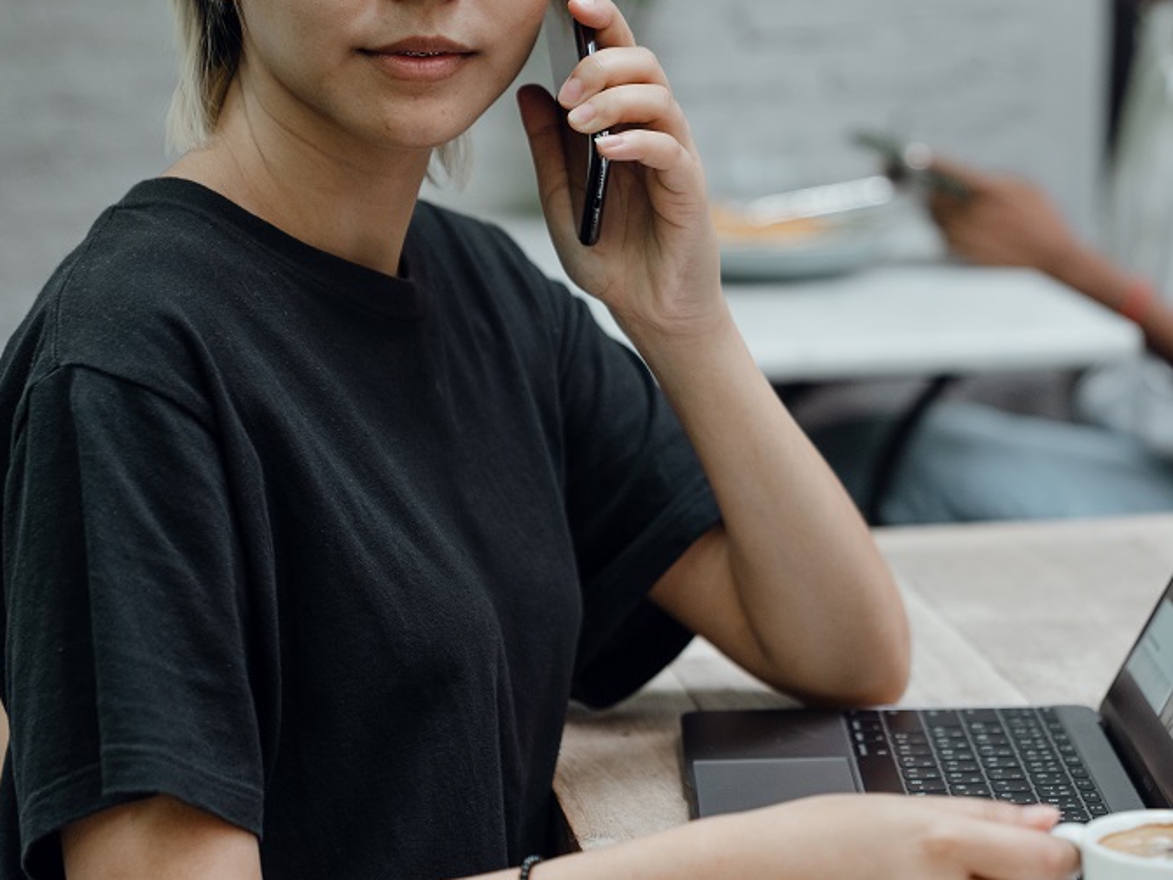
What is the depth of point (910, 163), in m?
2.33
